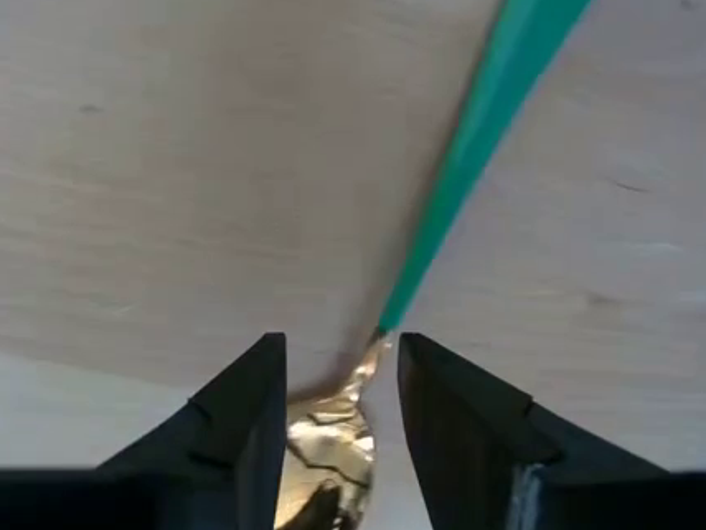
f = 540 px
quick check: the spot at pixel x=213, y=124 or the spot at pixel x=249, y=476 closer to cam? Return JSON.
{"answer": "spot at pixel x=249, y=476"}

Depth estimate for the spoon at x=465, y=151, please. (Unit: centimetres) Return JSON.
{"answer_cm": 11.5}

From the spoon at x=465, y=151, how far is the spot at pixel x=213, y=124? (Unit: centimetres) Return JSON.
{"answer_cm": 5.3}

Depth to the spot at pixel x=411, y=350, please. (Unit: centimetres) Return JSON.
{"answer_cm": 10.0}

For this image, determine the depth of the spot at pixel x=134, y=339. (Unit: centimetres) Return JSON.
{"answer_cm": 12.0}

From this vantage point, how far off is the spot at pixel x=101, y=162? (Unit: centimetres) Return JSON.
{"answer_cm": 10.3}

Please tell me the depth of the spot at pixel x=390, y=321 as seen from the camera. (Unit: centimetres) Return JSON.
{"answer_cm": 12.9}

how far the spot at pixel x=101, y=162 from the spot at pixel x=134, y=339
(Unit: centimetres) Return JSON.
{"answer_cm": 4.1}

